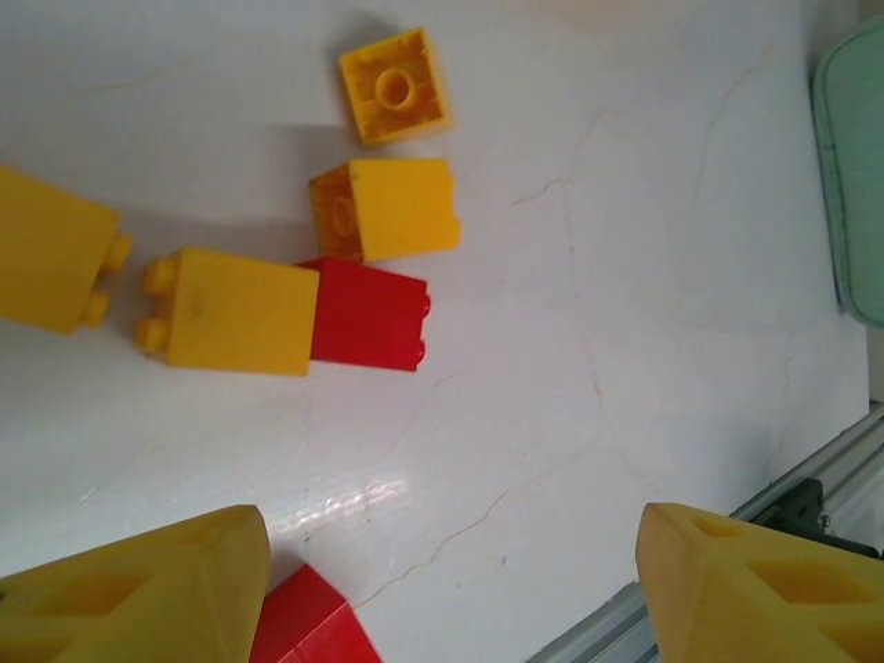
If the arm picks up the red lego seen at (373, 310) and sets it down on the yellow brick seen at (60, 238), is its sideways motion in the image rightward? No
Suppose the robot picks up the yellow brick seen at (60, 238), then the red lego seen at (373, 310). Which way does its hand move between the picks, left or right? Right
